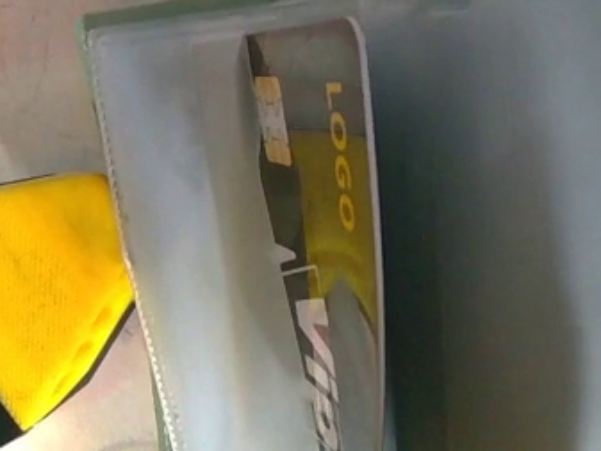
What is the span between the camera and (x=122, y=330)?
0.187 metres

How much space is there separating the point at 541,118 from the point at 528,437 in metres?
0.040

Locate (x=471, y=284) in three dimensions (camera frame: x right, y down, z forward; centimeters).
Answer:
(2.2, 0.8, 8.9)

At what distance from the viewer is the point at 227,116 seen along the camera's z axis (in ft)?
0.368

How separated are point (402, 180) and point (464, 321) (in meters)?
0.020

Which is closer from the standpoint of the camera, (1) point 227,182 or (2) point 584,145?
(2) point 584,145

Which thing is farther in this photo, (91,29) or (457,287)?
(91,29)

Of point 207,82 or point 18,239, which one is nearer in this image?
point 207,82

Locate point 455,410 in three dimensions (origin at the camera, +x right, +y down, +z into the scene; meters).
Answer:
(0.022, 0.026, 0.096)

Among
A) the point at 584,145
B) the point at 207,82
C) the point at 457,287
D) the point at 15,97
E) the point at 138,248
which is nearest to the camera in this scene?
the point at 584,145

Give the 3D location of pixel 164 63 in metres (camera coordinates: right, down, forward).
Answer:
(-0.023, -0.028, 0.126)

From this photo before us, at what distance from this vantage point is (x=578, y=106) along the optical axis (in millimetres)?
70

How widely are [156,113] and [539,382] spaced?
84 mm

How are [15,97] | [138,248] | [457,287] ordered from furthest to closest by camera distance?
[15,97]
[138,248]
[457,287]

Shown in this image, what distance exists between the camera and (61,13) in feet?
0.546

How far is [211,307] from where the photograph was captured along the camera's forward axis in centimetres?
13.4

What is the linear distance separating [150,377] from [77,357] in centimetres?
2.7

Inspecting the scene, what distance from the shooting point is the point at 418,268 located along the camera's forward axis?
95 millimetres

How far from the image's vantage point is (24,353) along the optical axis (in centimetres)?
15.4

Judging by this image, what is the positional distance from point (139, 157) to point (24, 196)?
26 mm

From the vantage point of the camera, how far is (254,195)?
110 millimetres

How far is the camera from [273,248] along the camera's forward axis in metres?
0.108

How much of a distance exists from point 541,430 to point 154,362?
0.099 meters
